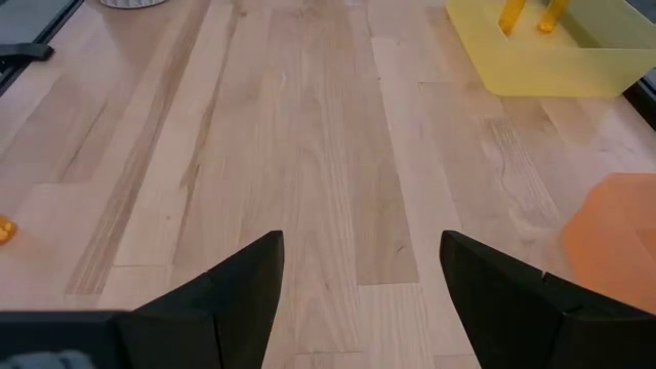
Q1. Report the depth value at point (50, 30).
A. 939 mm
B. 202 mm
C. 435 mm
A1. C. 435 mm

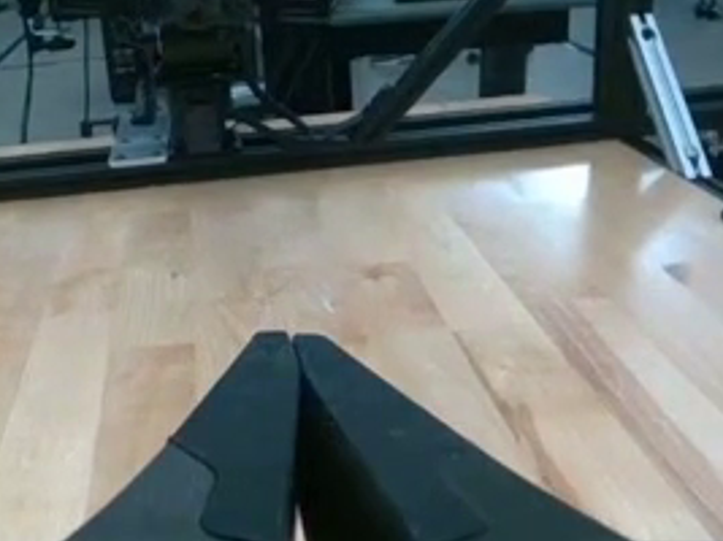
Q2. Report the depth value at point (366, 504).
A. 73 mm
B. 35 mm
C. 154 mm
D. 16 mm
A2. A. 73 mm

